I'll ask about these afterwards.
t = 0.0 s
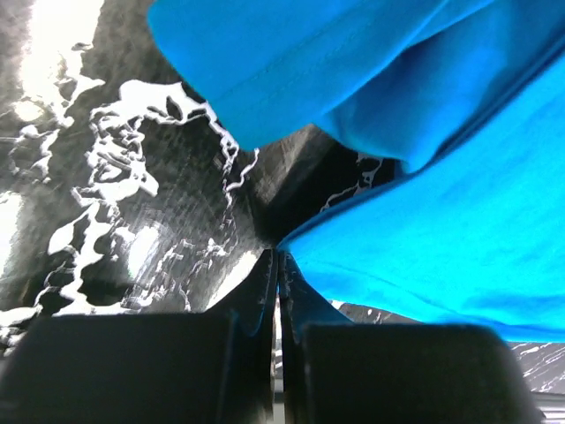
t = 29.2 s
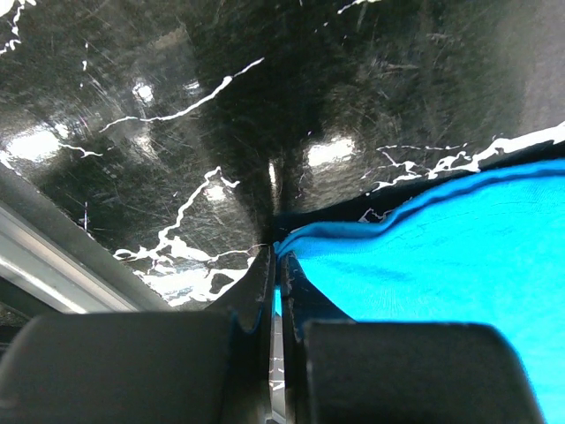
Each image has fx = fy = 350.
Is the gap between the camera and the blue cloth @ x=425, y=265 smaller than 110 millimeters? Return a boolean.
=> false
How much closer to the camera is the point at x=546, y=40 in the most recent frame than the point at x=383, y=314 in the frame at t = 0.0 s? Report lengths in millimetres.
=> 133 millimeters
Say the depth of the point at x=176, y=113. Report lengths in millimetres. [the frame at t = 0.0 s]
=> 112 millimeters
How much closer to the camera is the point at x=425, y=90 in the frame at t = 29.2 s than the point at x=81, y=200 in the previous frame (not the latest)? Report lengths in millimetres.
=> 22 millimeters
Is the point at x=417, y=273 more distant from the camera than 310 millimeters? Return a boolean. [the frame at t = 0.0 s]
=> false
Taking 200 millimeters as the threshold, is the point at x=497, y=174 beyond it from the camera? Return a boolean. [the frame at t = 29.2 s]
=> false
